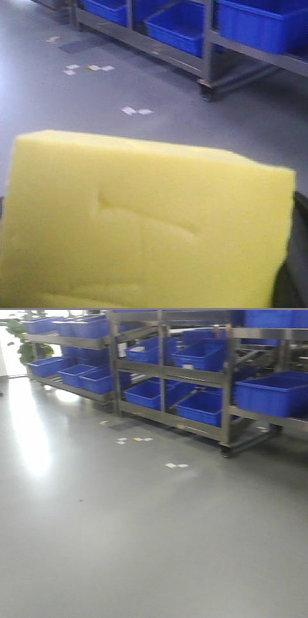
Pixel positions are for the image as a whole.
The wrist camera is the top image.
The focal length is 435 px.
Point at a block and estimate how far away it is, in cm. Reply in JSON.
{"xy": [144, 235], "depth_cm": 8.6}
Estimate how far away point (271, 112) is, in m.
2.123
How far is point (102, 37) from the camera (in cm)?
306.6
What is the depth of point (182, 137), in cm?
196.0
